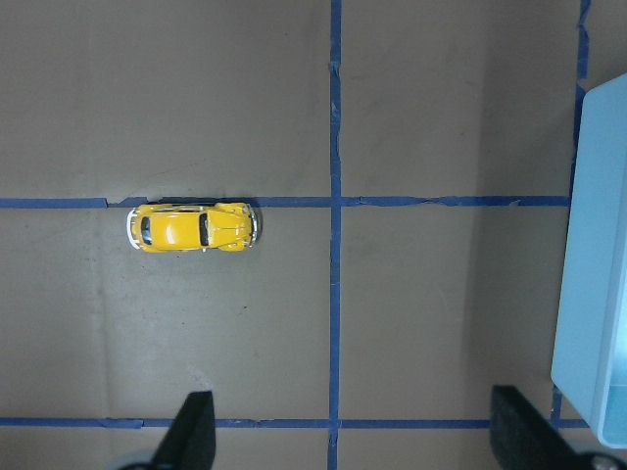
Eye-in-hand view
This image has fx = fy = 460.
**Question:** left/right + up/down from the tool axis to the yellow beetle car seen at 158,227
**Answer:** You'd go 0.156 m left and 0.036 m up.

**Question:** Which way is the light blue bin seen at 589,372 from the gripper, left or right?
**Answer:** Right, I think.

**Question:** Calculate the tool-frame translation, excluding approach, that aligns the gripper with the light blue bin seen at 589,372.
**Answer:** The gripper should go 0.227 m right and 0.089 m down.

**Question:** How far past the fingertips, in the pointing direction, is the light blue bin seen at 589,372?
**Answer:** 0.230 m more.

